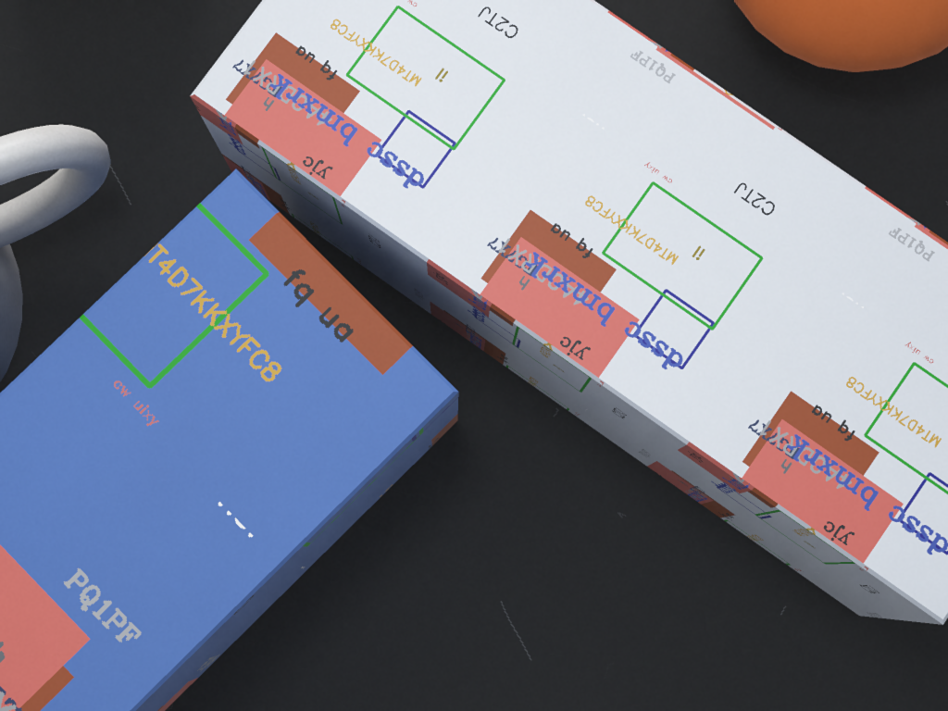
Q1. The surface at (x=871, y=372) vs the surface at (x=765, y=100): is the first one farther from the camera? Return a boolean.
A1. false

Q2. The surface at (x=645, y=172) vs the surface at (x=247, y=634): is the first one farther from the camera? Return a boolean.
A2. false

Q3. From where this photo was taken, how far away is the surface at (x=895, y=501)? Answer in mm.
A3. Maybe 355 mm.

Q4. How far back from the lens is the surface at (x=361, y=316)? Answer in mm.
A4. 362 mm, roughly.

Q5. How far is the surface at (x=793, y=208) from where the picture was taken? Answer in mm.
A5. It's 363 mm away.

